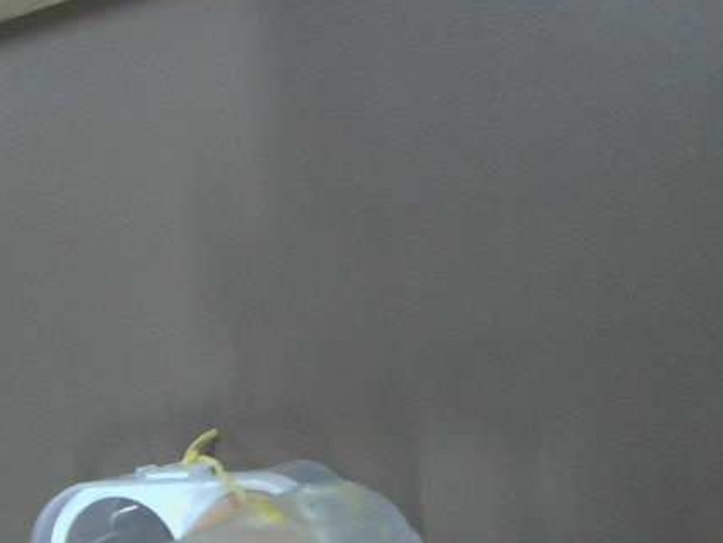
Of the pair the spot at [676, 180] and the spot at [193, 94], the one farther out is the spot at [193, 94].
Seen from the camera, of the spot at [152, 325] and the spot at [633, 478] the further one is the spot at [152, 325].
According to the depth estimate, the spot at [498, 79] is 9.7 inches from the camera.
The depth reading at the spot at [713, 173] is 8.9 inches.
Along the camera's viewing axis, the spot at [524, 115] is 9.6 inches out.
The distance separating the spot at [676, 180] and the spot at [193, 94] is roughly 6.4 inches.
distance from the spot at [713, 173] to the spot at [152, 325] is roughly 7.4 inches
